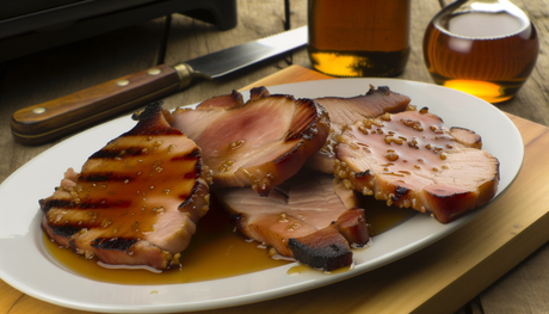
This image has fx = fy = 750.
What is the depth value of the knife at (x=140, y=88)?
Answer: 572 mm
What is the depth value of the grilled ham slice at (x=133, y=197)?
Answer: 385 mm
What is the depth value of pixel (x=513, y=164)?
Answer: 400 mm
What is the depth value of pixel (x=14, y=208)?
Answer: 411 mm
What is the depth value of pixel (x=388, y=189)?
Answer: 372 mm
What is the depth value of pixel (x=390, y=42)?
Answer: 576 mm
